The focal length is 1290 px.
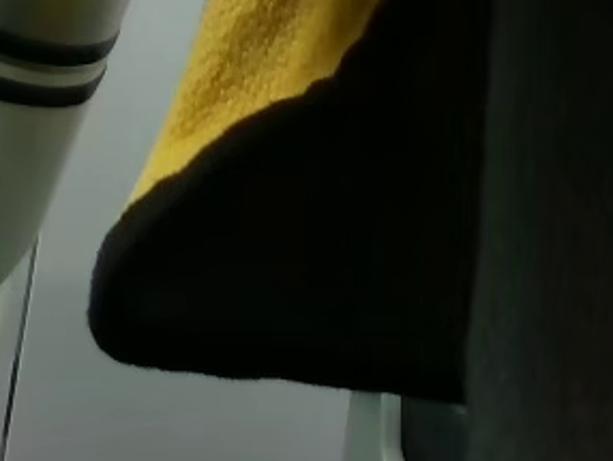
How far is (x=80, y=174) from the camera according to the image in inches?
29.32

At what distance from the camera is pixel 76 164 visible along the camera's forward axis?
74.3 cm

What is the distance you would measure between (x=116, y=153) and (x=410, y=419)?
27.8 centimetres

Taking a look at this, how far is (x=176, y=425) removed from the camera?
2.585 ft

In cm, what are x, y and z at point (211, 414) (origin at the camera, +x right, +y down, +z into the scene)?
(-5.8, 11.3, 79.5)

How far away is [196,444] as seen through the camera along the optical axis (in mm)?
794

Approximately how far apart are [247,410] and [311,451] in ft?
0.170

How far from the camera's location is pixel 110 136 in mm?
748

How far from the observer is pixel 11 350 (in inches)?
29.35

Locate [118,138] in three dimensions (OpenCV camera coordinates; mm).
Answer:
(-109, -54, 750)

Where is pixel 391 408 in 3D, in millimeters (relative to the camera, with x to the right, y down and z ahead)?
(35, 75, 555)

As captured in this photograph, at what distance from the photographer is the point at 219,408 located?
0.796 m

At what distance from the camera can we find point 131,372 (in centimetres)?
77.3

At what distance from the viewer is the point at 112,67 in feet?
2.436
